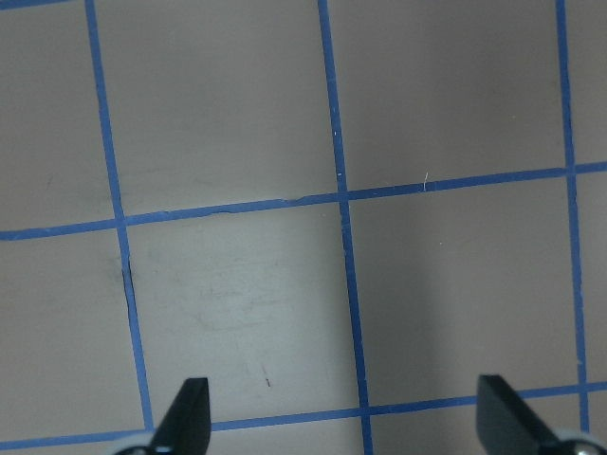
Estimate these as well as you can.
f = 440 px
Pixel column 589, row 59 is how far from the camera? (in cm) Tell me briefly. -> Approximately 45.2 centimeters.
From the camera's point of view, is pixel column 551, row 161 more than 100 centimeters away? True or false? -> false
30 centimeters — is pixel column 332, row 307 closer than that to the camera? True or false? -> false
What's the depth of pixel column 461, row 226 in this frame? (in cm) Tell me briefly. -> I'd estimate 46.7 centimeters.
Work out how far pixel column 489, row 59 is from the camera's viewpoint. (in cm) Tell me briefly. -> About 45.3 centimeters from the camera.
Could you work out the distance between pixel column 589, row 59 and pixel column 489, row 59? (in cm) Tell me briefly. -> Just about 10.3 centimeters.
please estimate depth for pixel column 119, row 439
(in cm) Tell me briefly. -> Looks like 49.1 centimeters.
